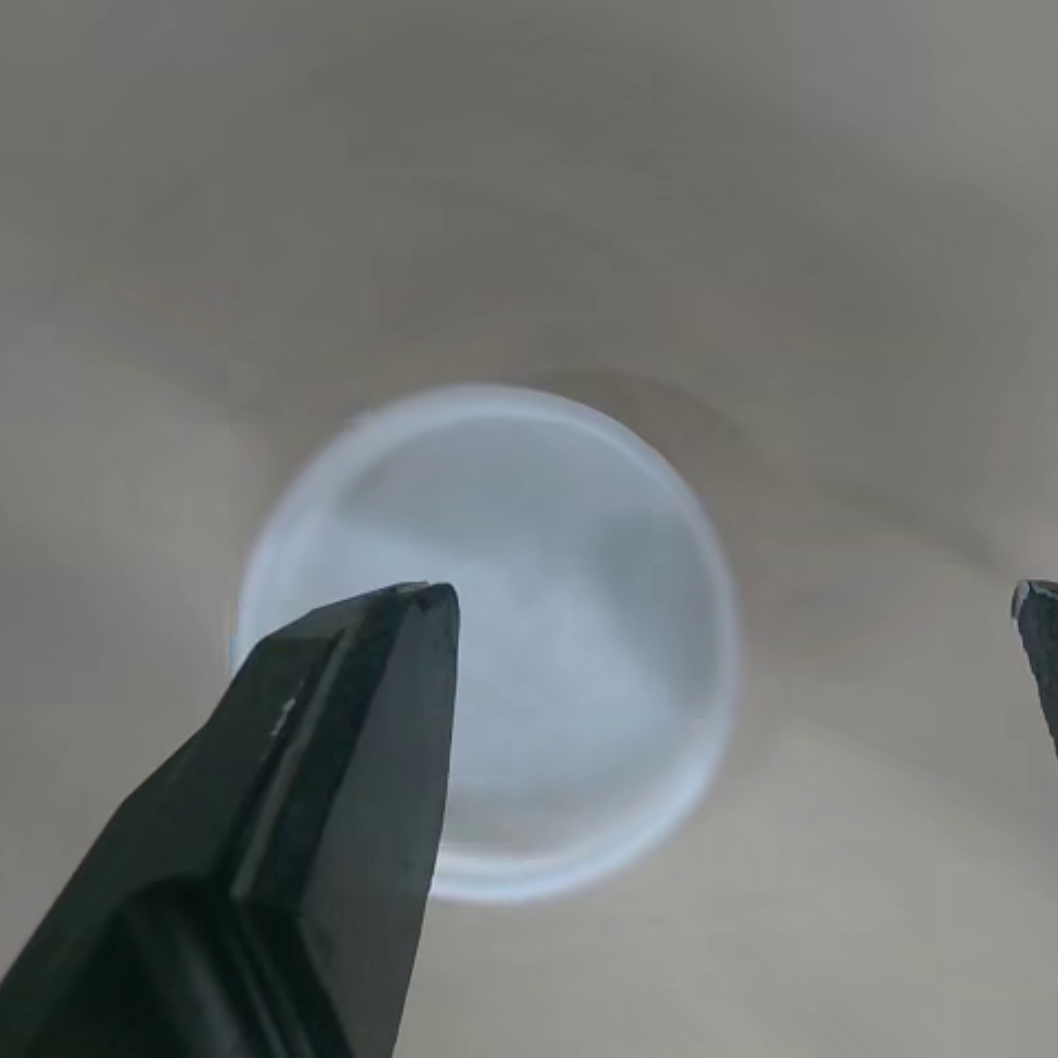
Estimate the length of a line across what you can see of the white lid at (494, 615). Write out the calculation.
True span ≈ 6.7 cm
Edges: (338, 436), (677, 824)
Apparent span = √((677 − 338)² + (824 − 436)²) = 515 px
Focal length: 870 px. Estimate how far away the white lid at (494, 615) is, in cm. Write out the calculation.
Distance from the camera = focal length × true span ÷ apparent span = 870 × 6.7 ÷ 515 = 11.3 cm
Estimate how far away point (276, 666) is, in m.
0.070
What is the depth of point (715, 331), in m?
0.119
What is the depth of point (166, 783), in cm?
6.1
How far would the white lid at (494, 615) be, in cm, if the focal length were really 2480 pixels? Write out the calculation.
Distance from the camera = focal length × true span ÷ apparent span = 2480 × 6.7 ÷ 515 = 32.3 cm
